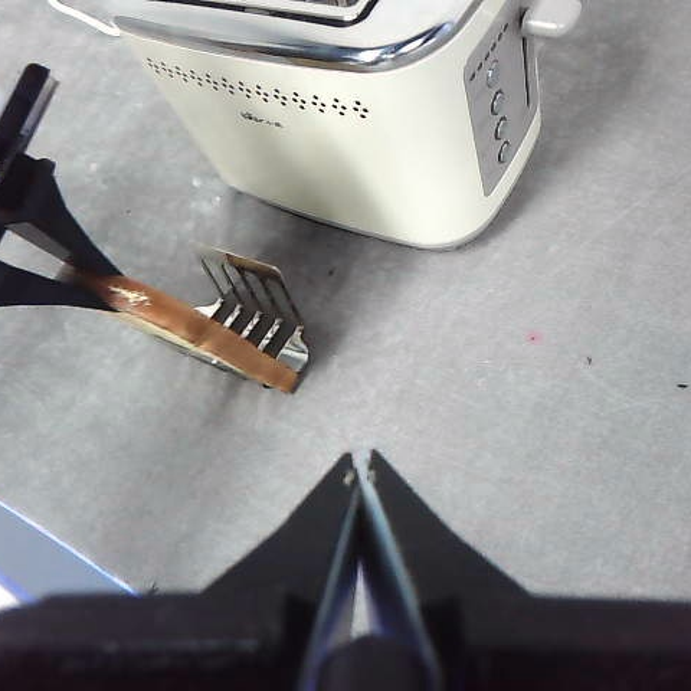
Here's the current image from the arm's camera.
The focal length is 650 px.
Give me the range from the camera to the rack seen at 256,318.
488 mm.
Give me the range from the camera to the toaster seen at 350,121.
367 mm.
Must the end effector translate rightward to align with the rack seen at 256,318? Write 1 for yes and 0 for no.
0
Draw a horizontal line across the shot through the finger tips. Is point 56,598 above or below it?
Below.
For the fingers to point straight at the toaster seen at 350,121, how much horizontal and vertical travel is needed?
6 mm to the left; 56 mm up.
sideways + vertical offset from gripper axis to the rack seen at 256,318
79 mm to the left; 87 mm down.
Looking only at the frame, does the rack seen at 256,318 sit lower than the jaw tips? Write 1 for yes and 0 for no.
0.
